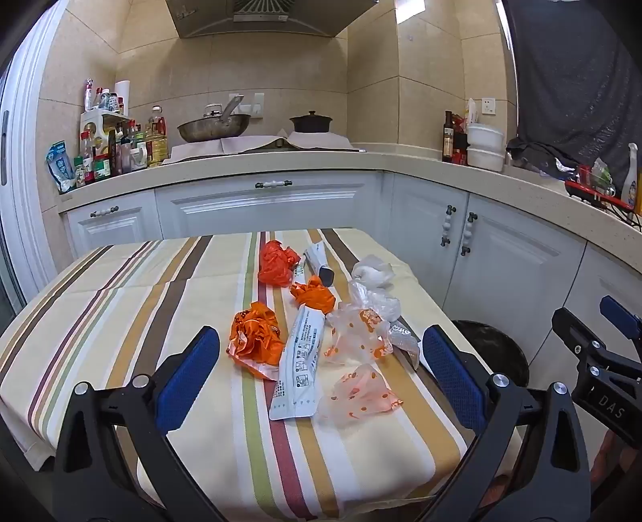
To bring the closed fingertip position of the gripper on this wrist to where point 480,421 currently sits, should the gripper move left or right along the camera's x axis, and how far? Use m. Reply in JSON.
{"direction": "right", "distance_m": 0.049}

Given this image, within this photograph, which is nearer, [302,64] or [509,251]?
[509,251]

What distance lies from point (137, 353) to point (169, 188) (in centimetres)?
59.4

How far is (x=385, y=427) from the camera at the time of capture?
15.6 centimetres

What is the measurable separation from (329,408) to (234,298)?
19.7 cm

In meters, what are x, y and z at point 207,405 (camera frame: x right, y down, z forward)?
(-0.097, 0.124, 0.167)

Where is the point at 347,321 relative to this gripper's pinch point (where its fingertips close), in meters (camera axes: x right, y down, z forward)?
(0.024, 0.024, 0.098)

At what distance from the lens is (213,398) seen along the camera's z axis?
17.5 cm

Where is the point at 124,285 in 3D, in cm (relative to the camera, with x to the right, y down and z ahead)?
(-34.2, 4.5, 32.6)

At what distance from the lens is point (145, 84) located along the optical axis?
783mm

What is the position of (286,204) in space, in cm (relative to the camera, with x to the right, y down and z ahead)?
(-11.8, -17.9, 79.6)

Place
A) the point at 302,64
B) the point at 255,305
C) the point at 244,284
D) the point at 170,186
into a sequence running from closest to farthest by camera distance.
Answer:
the point at 255,305
the point at 244,284
the point at 170,186
the point at 302,64

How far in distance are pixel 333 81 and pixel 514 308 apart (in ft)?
4.53

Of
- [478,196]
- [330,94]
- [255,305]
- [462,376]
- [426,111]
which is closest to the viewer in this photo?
[462,376]

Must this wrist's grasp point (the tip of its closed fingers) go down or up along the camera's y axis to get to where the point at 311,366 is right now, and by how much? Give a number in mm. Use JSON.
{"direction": "down", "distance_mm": 57}

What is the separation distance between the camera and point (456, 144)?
880 mm

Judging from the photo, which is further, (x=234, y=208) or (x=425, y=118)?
(x=425, y=118)

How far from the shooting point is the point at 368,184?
870 millimetres

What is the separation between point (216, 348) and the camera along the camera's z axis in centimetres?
10.7

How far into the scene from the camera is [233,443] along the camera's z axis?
0.14 metres

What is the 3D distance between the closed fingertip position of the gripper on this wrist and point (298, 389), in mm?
77

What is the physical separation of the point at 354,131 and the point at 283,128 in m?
0.39

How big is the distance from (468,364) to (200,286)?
35.2 centimetres

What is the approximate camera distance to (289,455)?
0.14 meters

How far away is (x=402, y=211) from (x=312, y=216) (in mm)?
312

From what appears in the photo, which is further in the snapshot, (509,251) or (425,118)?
(425,118)

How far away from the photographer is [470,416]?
5.9 centimetres
